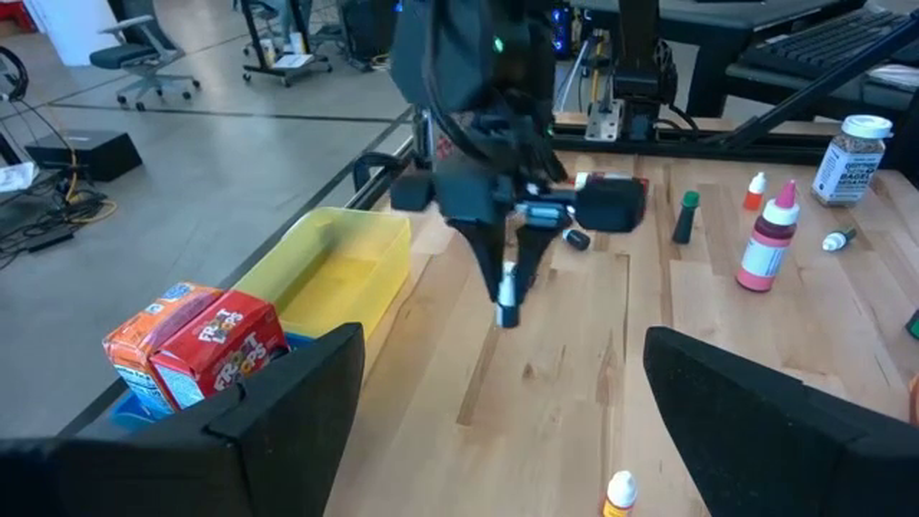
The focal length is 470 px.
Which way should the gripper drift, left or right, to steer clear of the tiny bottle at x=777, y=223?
Left.
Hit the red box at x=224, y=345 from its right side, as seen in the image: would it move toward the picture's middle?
No.
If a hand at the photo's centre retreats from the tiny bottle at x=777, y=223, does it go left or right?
Left.
